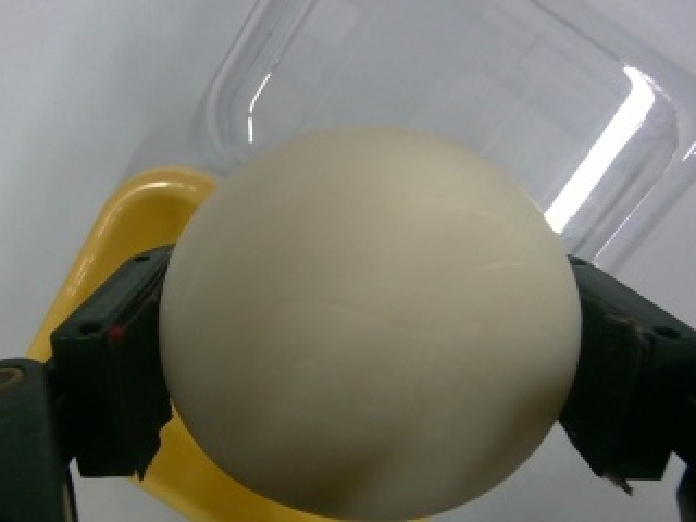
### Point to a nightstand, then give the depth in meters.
I can't tell, because I don't see any nightstand.

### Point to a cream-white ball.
[370, 327]

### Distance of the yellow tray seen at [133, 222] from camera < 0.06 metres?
no

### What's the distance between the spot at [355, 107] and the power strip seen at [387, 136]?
I'd need a view that shows the power strip, and this one doesn't.

